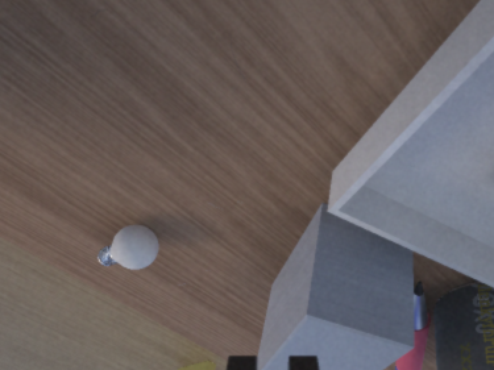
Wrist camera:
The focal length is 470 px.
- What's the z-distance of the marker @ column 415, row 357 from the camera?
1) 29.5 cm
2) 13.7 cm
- 1)
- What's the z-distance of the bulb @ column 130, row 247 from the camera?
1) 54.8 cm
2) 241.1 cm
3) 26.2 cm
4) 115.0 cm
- 3)
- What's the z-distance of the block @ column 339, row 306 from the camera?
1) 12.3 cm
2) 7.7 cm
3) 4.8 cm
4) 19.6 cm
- 4)
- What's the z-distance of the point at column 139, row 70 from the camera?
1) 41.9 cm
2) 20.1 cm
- 2)
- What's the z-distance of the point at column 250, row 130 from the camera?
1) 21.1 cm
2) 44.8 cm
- 1)
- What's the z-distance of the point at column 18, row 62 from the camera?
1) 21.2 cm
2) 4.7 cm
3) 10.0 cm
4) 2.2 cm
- 1)
